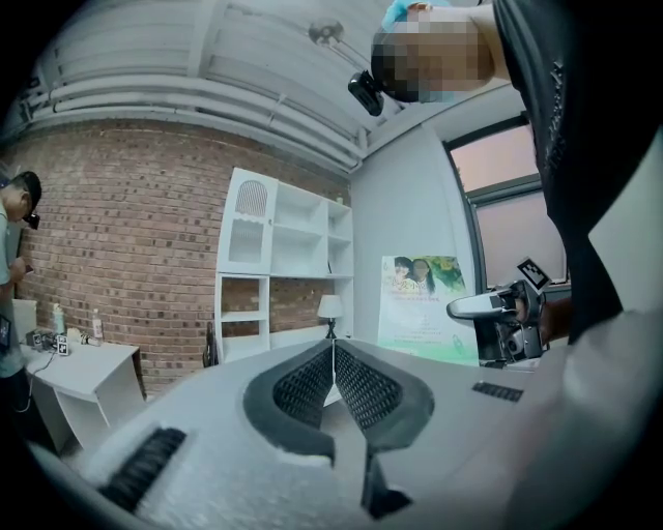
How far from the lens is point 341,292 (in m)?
1.416

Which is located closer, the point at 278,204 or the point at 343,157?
the point at 278,204

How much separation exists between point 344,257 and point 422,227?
704mm

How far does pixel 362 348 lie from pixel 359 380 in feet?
0.071

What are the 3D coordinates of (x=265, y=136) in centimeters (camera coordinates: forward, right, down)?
(110.6, -60.0, -117.0)

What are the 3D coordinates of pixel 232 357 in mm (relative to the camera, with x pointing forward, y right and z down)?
(741, -579, 534)

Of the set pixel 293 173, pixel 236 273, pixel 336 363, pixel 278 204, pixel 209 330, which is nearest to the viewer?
pixel 336 363

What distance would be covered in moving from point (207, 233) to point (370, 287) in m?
1.459

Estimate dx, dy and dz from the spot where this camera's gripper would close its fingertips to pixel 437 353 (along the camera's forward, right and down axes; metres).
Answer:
(0.056, 0.129, 0.061)

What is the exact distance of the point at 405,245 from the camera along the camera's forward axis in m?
1.266

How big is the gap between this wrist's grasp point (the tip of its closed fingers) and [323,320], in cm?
142.7

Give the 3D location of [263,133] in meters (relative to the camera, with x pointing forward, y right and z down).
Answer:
(1.058, -0.601, -1.164)

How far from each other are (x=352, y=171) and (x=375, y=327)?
172.0 centimetres

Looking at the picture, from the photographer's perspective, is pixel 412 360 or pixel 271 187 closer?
pixel 412 360

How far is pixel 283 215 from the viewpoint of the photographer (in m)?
1.218

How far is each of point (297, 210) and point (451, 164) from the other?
4.767ft

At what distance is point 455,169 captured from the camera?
1071 millimetres

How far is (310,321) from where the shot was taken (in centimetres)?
136.5

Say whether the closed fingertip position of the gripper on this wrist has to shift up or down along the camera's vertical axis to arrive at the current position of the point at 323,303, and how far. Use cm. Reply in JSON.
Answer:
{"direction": "down", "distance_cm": 26.2}

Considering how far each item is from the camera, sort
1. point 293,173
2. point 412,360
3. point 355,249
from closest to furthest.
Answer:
1. point 412,360
2. point 293,173
3. point 355,249

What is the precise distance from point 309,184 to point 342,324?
141.7cm

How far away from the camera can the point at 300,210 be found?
132.2 cm

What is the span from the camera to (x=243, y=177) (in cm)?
81.1

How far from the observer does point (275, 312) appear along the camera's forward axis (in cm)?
118.0

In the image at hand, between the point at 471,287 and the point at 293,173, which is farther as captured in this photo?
the point at 293,173

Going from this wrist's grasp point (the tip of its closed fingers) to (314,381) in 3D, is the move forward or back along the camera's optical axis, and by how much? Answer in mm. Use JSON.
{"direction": "back", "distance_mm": 28}

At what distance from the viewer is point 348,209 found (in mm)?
1347
